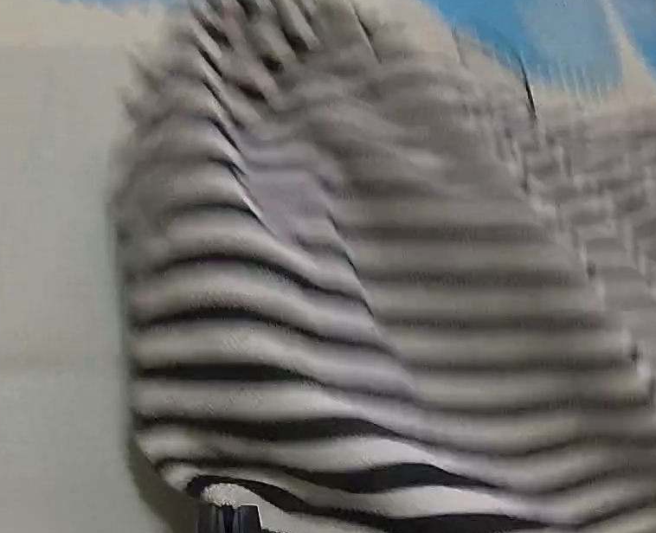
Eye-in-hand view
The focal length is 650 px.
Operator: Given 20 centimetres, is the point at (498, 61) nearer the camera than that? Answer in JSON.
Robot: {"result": false}
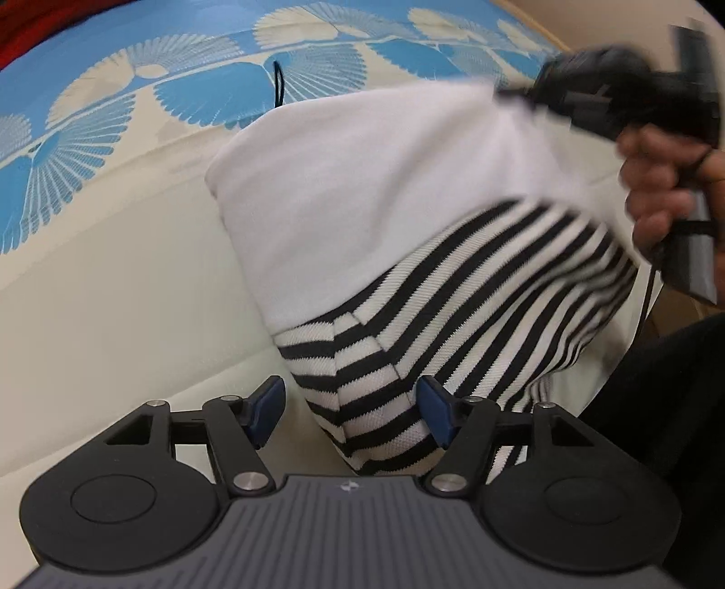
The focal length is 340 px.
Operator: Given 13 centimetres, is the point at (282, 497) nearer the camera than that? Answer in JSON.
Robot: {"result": true}
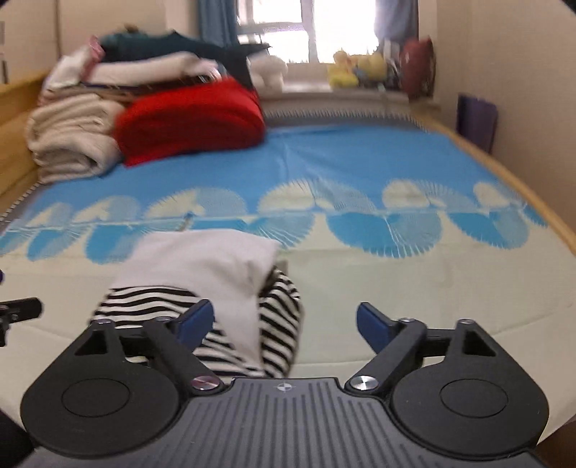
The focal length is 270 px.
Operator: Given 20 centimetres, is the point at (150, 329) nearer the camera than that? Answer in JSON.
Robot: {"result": true}
